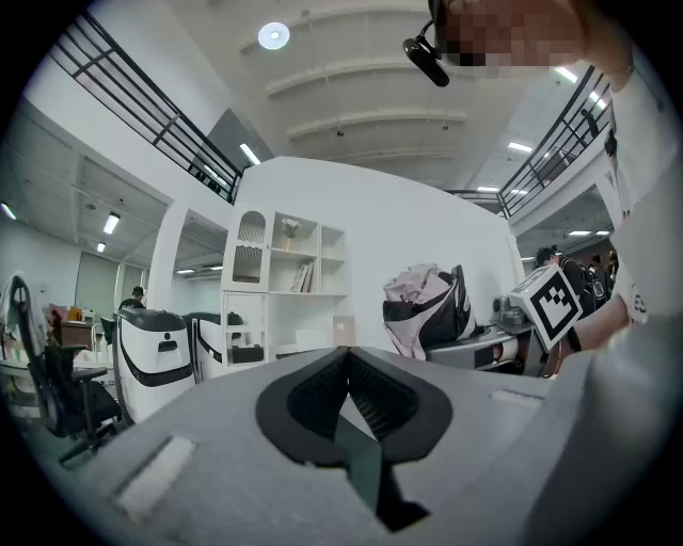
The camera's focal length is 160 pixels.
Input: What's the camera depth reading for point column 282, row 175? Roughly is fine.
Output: 2.1 metres
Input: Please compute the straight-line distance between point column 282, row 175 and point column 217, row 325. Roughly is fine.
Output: 2.1 metres
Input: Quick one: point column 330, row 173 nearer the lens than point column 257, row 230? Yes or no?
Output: no
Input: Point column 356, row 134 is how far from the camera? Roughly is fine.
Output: 3.5 metres
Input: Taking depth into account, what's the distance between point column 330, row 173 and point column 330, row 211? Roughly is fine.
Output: 0.7 metres
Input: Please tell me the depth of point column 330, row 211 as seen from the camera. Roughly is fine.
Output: 1.8 metres
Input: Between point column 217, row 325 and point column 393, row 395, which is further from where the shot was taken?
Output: point column 217, row 325
